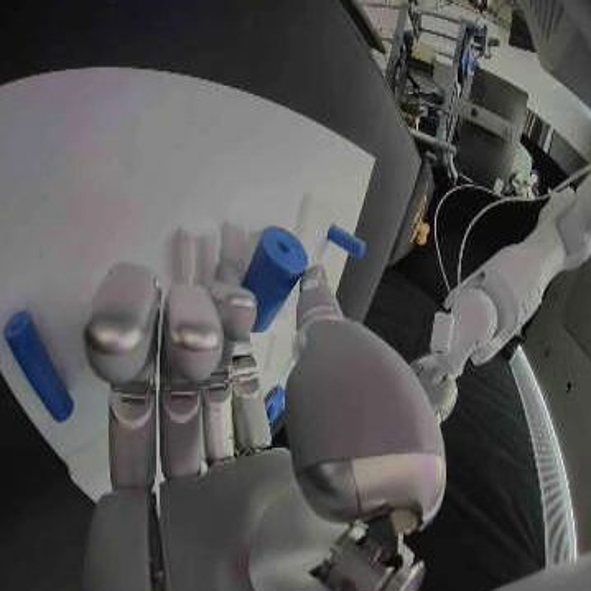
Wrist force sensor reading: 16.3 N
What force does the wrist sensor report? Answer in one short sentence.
The wrist sensor reports a force of 16.3 N.
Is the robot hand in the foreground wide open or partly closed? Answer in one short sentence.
The hand is partly closed, with its fingers curled.
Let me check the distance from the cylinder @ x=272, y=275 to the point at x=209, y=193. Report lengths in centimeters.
approx. 5.4cm
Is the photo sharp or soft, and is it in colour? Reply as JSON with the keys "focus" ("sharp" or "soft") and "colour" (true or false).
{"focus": "soft", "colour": true}
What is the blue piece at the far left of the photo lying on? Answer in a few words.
A white tabletop
